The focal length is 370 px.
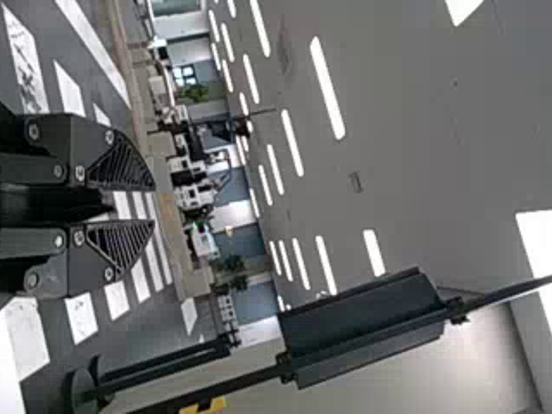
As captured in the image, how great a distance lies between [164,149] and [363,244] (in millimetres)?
4130

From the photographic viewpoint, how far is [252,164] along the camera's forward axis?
35.469ft

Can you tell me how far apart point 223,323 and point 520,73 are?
32.170 ft

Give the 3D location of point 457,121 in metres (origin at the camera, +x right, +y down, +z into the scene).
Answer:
(1.193, -0.562, 2.451)

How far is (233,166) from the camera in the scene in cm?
1112.2

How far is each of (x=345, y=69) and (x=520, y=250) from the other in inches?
95.79

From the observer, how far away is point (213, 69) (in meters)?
11.000

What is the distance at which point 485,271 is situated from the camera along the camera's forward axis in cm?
257.5

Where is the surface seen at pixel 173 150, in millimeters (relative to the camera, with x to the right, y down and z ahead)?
(-1936, -1058, 6997)

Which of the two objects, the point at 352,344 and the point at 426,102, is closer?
the point at 352,344

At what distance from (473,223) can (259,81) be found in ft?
20.306

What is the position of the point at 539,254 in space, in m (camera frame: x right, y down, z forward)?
(1.469, 0.266, 2.089)

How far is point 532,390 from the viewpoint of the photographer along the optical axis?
92.86 inches

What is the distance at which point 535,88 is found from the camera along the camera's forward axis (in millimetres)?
1850

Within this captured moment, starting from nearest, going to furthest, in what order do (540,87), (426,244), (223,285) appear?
(540,87) < (426,244) < (223,285)

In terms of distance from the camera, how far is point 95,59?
181.81 inches

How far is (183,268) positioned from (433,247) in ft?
15.775

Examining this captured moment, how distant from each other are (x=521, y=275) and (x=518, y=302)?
0.672 feet

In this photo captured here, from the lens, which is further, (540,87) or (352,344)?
(540,87)

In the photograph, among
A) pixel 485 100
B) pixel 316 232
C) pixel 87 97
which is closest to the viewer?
pixel 485 100

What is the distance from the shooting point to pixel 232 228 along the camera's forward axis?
10.927 metres

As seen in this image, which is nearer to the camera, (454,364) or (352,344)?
(352,344)

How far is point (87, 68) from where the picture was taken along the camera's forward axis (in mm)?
4074
